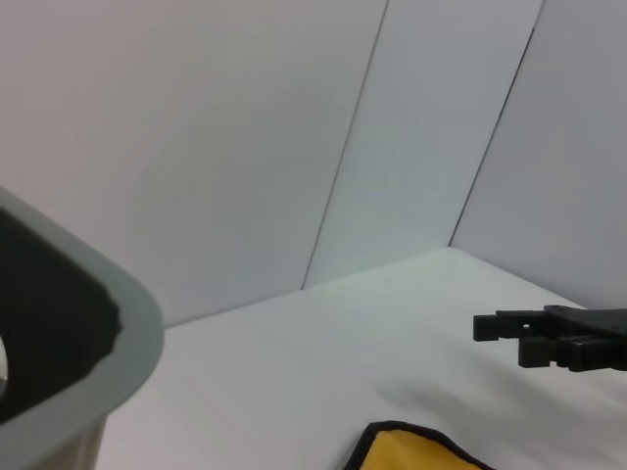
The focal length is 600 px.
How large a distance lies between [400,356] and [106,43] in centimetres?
37.8

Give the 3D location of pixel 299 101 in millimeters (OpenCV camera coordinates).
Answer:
(-6, -114, 499)

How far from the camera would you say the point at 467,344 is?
0.635 metres

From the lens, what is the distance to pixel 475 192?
869mm

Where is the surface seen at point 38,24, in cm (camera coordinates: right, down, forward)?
(-14.0, -11.1, 31.4)

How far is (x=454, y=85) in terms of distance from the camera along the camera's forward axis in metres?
0.705

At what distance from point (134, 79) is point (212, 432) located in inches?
9.24

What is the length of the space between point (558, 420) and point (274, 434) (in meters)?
0.278

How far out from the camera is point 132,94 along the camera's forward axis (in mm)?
375

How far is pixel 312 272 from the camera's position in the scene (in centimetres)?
64.3

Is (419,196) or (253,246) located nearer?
(253,246)

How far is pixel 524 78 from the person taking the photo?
0.812 meters

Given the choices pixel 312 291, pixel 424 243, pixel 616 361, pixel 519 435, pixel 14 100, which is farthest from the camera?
pixel 424 243

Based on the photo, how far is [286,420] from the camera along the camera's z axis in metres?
0.435

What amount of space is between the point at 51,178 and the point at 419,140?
0.447 meters

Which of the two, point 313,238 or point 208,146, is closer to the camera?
point 208,146

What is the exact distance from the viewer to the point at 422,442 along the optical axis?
17.70 inches

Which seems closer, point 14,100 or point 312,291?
point 14,100

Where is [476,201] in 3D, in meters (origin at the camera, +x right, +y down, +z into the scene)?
(0.247, -0.053, 0.871)

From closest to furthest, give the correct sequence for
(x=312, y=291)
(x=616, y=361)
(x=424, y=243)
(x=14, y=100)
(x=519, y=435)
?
(x=14, y=100)
(x=616, y=361)
(x=519, y=435)
(x=312, y=291)
(x=424, y=243)

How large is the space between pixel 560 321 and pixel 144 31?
1.119 feet

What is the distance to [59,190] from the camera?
0.367m

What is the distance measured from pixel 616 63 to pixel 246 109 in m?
0.546
